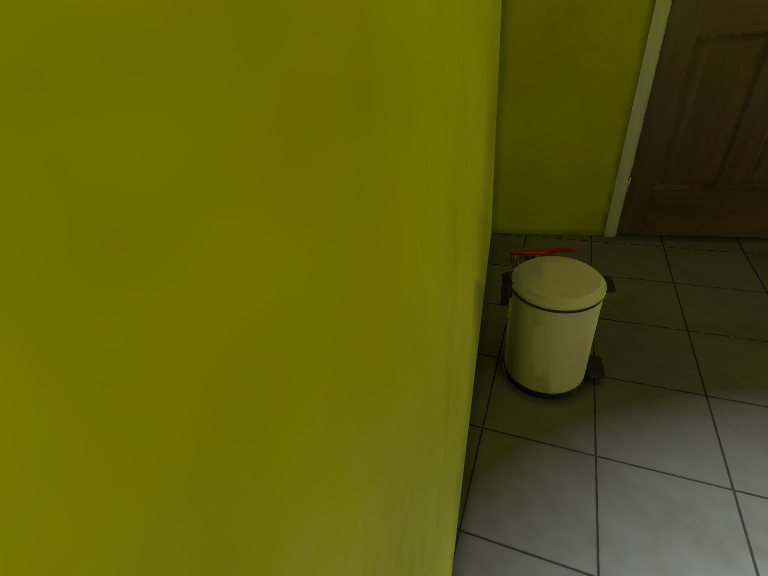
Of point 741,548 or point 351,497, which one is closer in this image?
point 351,497

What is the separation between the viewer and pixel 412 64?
26.3 cm

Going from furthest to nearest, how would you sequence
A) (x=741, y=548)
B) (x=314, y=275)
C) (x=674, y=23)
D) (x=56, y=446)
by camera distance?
1. (x=674, y=23)
2. (x=741, y=548)
3. (x=314, y=275)
4. (x=56, y=446)

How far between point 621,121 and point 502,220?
64.7 centimetres

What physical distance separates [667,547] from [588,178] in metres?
1.476

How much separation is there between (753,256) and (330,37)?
2242mm

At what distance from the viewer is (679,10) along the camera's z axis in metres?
1.464

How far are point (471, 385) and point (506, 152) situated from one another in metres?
1.183

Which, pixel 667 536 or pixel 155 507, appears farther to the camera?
pixel 667 536

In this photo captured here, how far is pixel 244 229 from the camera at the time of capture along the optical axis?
0.104 meters

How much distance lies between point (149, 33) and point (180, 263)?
0.137 feet

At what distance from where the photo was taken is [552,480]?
41.27 inches

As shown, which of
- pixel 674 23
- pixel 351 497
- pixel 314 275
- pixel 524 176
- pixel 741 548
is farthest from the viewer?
pixel 524 176

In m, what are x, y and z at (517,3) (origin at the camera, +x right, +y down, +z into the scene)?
(0.512, -1.091, 1.569)

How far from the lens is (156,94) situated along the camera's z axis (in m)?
0.075

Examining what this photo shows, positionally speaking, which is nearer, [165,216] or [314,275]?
[165,216]

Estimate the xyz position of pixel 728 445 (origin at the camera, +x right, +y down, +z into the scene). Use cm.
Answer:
(90.4, 41.3, 107.4)

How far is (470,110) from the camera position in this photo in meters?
0.653

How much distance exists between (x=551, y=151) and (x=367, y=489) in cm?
193.0

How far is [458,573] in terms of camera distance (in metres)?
0.903

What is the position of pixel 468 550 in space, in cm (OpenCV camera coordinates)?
(19.4, 60.2, 93.8)

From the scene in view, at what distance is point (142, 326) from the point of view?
0.248 ft

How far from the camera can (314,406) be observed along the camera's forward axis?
151 mm
